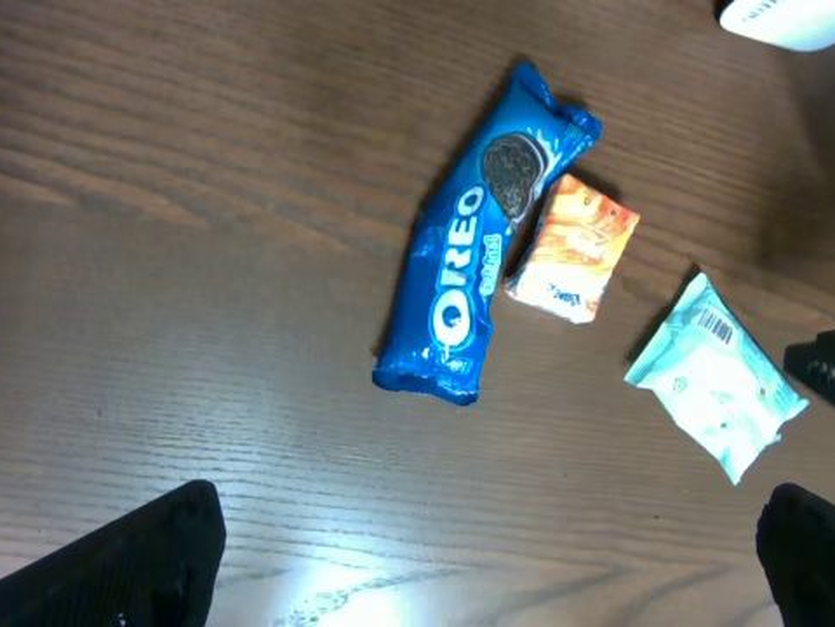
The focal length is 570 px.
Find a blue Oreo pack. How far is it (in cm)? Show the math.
Pixel: (536, 136)
Edges: (410, 391), (549, 92)
Size in the image = √((549 − 410)² + (391 − 92)²) = 330 px
Physical size ≈ 18.6 cm
Distance from the camera = focal length × physical size / size in the image = 570 × 18.6 / 330 = 32.1 cm
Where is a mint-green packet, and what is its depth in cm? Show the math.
Pixel: (729, 397)
Edges: (675, 422), (754, 341)
Size in the image = √((754 − 675)² + (422 − 341)²) = 113 px
Physical size ≈ 8.0 cm
Distance from the camera = focal length × physical size / size in the image = 570 × 8.0 / 113 = 40.4 cm
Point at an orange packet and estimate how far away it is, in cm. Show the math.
Pixel: (585, 225)
Edges: (546, 308), (601, 193)
Size in the image = √((601 − 546)² + (308 − 193)²) = 127 px
Physical size ≈ 7.1 cm
Distance from the camera = focal length × physical size / size in the image = 570 × 7.1 / 127 = 31.9 cm
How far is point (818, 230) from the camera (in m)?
0.403
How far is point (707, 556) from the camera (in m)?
0.400
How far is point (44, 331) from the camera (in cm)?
27.6
